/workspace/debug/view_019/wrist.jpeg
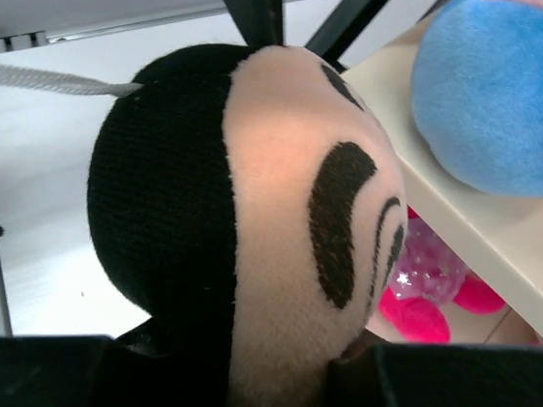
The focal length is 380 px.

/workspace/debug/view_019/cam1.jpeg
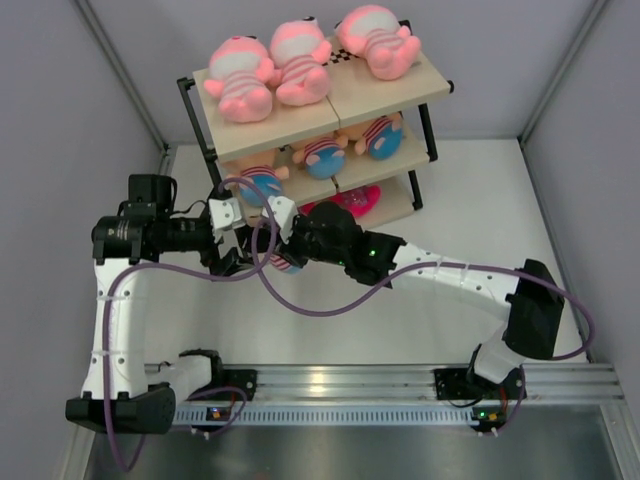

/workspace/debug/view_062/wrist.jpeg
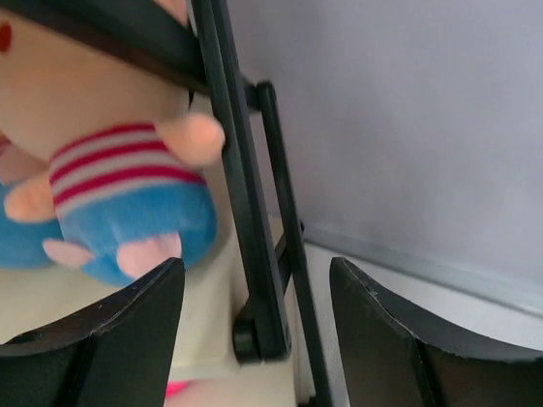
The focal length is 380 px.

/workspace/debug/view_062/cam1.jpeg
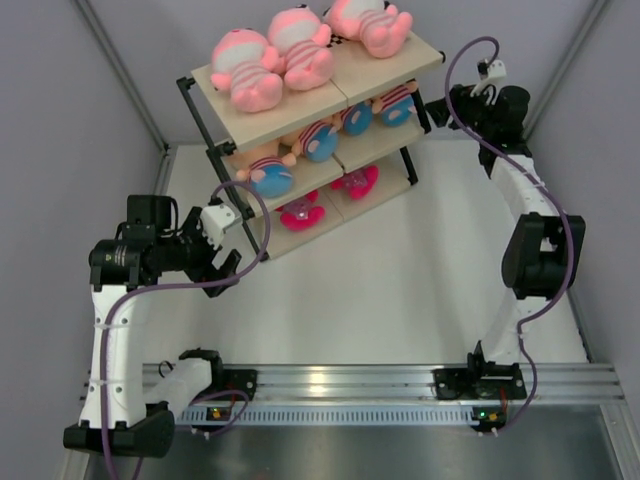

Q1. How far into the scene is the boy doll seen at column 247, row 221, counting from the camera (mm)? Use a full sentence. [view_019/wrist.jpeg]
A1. The range from the camera to the boy doll seen at column 247, row 221 is 58 mm.

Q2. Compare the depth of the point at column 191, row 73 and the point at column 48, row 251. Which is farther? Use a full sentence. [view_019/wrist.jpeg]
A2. For the point at column 191, row 73 versus the point at column 48, row 251, the deeper object is the point at column 48, row 251.

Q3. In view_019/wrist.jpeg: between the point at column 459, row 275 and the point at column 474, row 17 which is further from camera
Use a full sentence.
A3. Between the point at column 474, row 17 and the point at column 459, row 275, the one that lies farther from the camera is the point at column 459, row 275.

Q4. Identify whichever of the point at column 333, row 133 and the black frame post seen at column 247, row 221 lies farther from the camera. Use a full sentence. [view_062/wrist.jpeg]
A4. Of the point at column 333, row 133 and the black frame post seen at column 247, row 221, the camera is farther from the point at column 333, row 133.

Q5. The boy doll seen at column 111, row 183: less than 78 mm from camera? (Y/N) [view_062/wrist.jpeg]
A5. N

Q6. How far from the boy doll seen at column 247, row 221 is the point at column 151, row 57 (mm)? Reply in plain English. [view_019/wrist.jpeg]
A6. Straight-line distance, the point at column 151, row 57 to the boy doll seen at column 247, row 221: 472 mm.

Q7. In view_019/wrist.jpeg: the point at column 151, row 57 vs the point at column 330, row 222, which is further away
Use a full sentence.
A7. Depth comparison of the point at column 151, row 57 and the point at column 330, row 222: the farther is the point at column 151, row 57.

